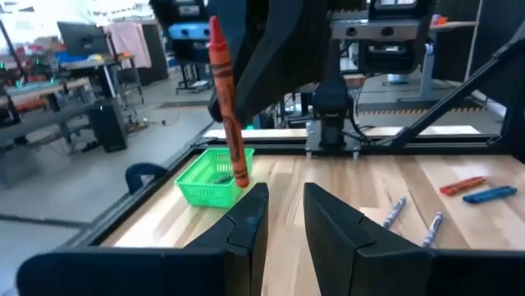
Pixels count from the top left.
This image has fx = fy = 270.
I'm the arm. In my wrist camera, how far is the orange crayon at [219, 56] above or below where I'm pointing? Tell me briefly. A correction of 5.4 cm up.
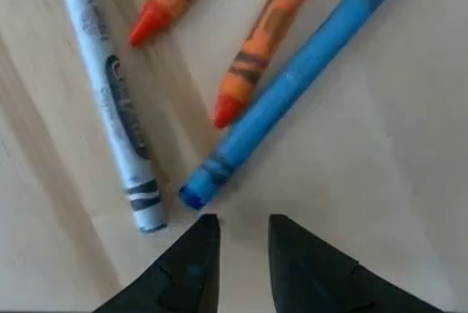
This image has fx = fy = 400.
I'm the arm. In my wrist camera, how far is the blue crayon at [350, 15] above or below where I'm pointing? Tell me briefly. A correction of 5.7 cm up.
